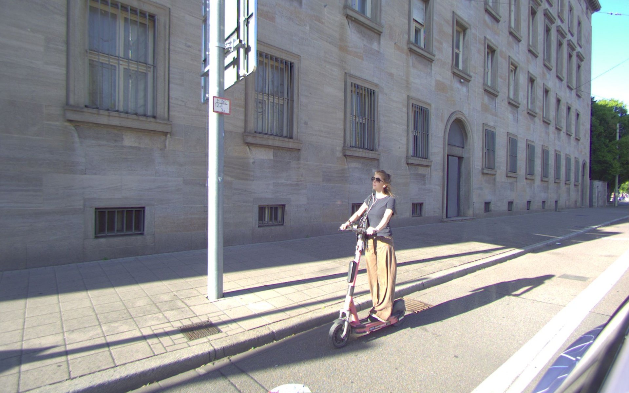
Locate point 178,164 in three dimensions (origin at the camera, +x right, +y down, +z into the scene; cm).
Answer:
(-271, -55, 666)

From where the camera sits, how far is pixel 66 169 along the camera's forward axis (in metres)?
5.47

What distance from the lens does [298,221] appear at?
8713 millimetres

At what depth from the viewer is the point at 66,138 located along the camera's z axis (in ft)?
18.0

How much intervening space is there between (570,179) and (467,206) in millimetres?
18367

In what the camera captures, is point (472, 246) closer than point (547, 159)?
Yes

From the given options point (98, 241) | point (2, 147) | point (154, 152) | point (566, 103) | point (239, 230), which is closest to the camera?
point (2, 147)

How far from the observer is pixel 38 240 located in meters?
5.26

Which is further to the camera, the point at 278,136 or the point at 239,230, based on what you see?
the point at 278,136

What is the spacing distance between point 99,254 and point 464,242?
8563mm

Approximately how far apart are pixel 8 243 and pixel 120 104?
2838mm

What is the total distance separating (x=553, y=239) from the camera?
10.2 m

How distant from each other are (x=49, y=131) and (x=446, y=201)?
43.1 ft

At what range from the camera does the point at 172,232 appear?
661cm

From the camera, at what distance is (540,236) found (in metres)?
10.6

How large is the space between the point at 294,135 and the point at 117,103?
401cm

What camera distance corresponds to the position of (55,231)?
540 centimetres

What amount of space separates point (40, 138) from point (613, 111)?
62105 mm

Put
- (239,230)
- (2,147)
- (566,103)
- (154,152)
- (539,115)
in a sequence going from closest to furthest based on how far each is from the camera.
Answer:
(2,147) < (154,152) < (239,230) < (539,115) < (566,103)

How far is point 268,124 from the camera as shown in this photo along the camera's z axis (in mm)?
8238

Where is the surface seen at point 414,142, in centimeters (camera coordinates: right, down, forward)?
(391, -182, 1216)

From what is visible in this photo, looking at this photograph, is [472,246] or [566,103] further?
[566,103]

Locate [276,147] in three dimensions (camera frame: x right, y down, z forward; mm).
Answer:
(-870, -1092, 8222)
